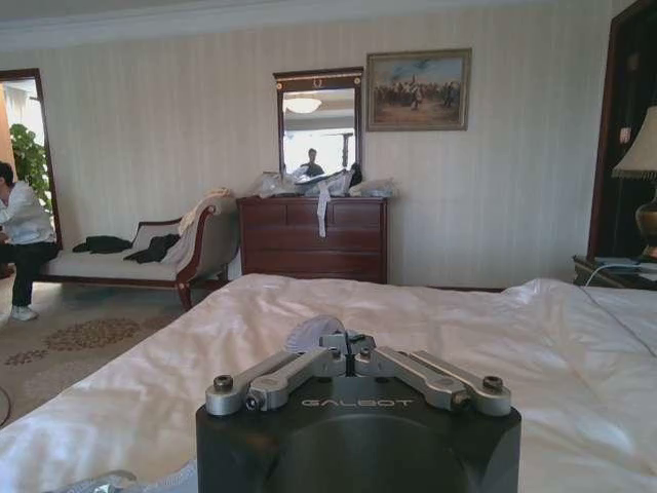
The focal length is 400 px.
[INFO] object width the gilt-framed landscape painting: 80 cm.
